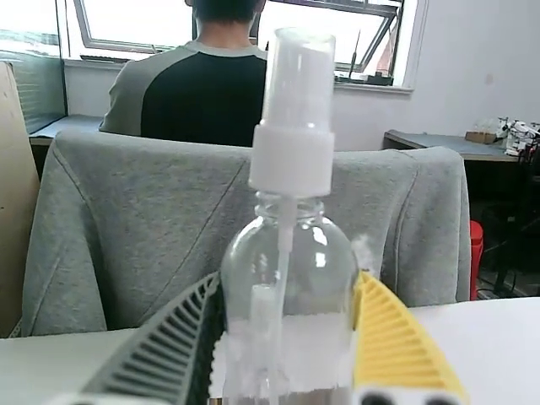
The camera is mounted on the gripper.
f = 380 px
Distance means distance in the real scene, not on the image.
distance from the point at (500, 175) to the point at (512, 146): 0.2 m.
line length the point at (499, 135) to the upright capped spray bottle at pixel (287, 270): 2.4 m.
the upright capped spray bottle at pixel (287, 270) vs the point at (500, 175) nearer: The upright capped spray bottle at pixel (287, 270).
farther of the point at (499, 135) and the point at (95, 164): The point at (499, 135).
